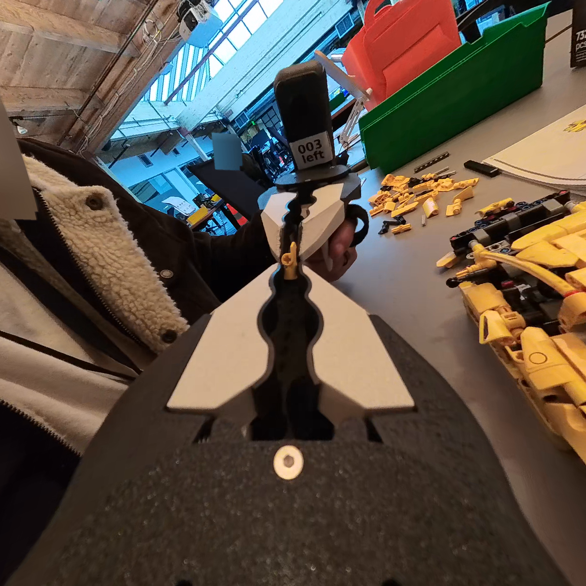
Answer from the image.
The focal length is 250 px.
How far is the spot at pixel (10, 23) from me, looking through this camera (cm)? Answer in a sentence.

The z-distance from the camera to the spot at pixel (10, 23) is 245.8 centimeters.

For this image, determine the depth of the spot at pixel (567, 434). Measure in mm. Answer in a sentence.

From the viewpoint of this photo, the spot at pixel (567, 434) is 98 millimeters away.

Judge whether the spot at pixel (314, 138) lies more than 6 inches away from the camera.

Yes.

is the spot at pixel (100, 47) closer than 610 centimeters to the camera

Yes.

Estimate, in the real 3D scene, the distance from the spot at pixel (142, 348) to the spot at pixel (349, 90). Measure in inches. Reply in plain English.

Straight-line distance, the spot at pixel (142, 348) to the spot at pixel (349, 90): 43.9 inches.

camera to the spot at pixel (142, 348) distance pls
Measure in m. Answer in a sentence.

The spot at pixel (142, 348) lies at roughly 0.255 meters from the camera.

